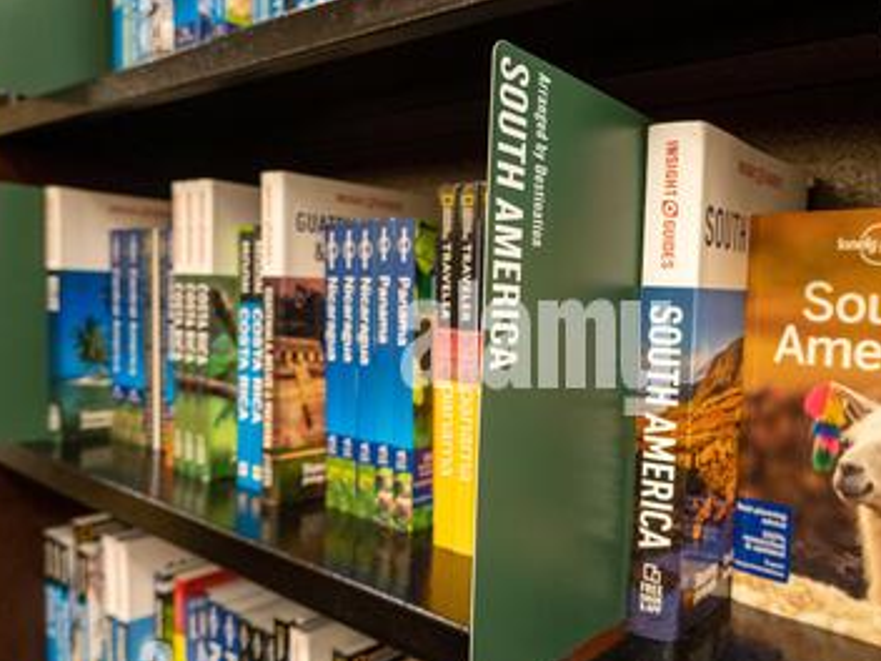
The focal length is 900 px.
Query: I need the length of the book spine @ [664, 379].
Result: Approx. 0.211 m
